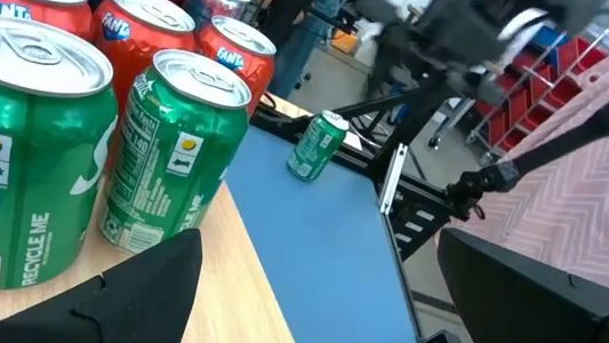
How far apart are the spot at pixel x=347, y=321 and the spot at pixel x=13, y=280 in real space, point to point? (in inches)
17.5 inches.
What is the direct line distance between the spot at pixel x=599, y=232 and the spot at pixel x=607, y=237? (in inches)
1.7 inches.
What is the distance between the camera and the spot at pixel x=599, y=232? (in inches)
80.3 inches.
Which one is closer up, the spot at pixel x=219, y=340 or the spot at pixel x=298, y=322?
The spot at pixel x=219, y=340.
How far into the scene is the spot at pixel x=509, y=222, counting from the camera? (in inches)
101.6 inches.
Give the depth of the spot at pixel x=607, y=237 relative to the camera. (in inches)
78.8 inches.
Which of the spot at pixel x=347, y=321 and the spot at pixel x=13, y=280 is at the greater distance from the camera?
The spot at pixel x=347, y=321.
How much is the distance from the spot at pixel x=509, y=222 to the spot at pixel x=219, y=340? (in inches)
108.7 inches.
